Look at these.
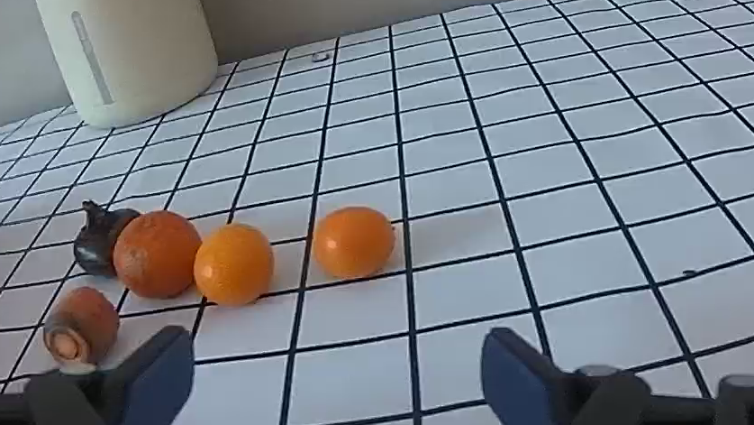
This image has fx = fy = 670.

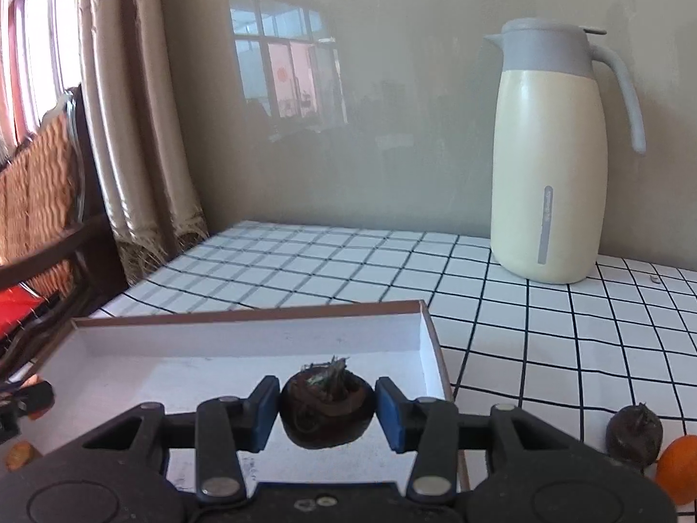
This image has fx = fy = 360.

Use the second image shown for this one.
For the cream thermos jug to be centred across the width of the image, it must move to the left.
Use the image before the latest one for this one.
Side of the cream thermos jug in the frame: left.
